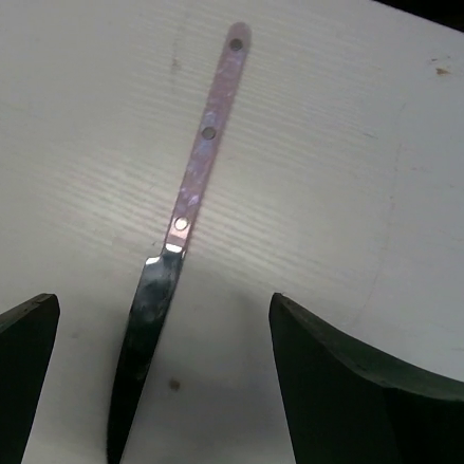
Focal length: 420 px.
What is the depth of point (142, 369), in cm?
20.6
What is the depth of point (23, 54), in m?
0.212
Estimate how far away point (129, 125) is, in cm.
20.9
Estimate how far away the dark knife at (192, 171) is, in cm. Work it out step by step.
Physical size ≈ 22.1 cm
Endpoints: (107, 443), (240, 23)
Size in pixels = √((240 - 107)² + (443 - 23)²) = 441 px
Distance = focal length × physical size / size in pixels = 420 × 22.1 / 441 = 21.0 cm
